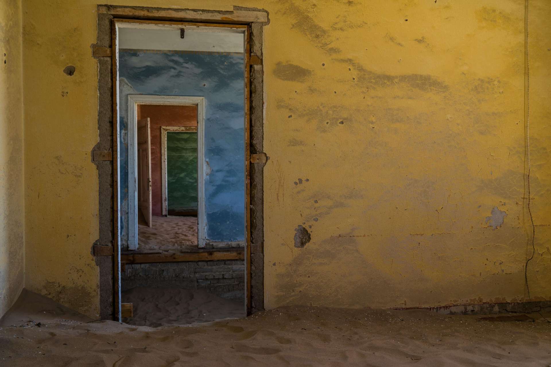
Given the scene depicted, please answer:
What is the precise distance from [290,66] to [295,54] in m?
0.10

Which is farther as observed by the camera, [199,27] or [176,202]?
[176,202]

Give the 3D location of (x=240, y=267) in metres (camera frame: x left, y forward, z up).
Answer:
(0.50, 5.71, -1.21)

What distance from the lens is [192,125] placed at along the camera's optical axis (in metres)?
9.55

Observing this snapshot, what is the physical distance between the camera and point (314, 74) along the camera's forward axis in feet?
10.6

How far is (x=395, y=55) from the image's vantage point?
3316 mm

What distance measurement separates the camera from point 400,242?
3355mm

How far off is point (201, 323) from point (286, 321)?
0.72m

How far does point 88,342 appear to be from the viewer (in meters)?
2.40

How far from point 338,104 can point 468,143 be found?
3.94ft

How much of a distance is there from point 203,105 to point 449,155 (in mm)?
3641

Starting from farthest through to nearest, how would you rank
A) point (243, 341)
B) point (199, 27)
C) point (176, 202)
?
point (176, 202) > point (199, 27) > point (243, 341)

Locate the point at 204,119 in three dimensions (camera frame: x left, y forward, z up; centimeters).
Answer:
(104, 584, 93)

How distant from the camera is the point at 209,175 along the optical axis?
588 centimetres

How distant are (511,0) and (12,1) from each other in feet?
13.0

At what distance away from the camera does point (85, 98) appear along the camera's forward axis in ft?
9.81

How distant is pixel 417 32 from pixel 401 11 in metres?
0.22

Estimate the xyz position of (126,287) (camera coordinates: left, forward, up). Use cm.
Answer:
(204, 543, -142)

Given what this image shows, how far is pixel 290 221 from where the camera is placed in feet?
10.6

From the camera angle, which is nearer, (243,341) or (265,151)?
(243,341)

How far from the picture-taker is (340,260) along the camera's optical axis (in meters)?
3.28

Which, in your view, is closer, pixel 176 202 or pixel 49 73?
pixel 49 73

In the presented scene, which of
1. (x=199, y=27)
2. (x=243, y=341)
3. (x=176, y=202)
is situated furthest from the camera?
(x=176, y=202)
